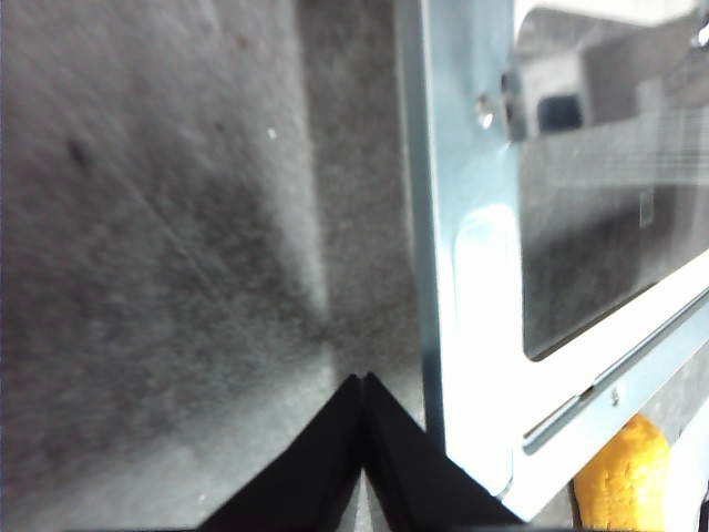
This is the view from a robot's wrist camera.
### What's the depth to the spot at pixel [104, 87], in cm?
9.5

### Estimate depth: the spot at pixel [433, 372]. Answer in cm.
11.3

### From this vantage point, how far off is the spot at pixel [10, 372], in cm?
9.1

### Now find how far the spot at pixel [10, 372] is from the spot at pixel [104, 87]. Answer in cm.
5.5

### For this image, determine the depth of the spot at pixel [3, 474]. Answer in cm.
9.2

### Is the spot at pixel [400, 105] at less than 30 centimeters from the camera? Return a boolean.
true

